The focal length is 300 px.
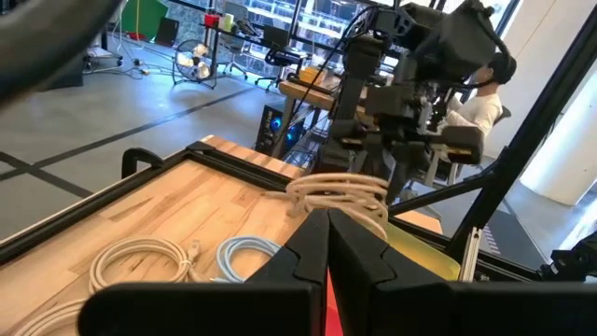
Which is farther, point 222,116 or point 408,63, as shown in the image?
point 222,116

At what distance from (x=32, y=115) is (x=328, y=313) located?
3260mm

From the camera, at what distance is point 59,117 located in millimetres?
2702

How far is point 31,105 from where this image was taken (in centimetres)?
274.7

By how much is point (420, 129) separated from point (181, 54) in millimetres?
4990

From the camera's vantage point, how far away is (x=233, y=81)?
5.315m

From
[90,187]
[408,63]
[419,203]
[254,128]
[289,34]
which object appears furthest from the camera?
[289,34]

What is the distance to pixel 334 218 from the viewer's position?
0.095 metres

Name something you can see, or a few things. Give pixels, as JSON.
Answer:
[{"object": "beige HDMI coil", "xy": [340, 190]}]

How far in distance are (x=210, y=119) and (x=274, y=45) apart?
5.735 feet

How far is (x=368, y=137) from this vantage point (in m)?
0.398

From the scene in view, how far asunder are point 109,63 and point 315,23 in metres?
2.998

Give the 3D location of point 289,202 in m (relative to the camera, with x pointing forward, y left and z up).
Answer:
(0.796, 0.029, -0.081)

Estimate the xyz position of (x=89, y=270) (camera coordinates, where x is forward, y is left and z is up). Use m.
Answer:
(0.469, 0.332, -0.155)

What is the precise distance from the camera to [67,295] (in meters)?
0.425

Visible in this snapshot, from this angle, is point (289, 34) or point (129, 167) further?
point (289, 34)

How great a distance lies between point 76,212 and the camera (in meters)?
0.546

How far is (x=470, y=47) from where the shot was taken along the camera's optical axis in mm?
341
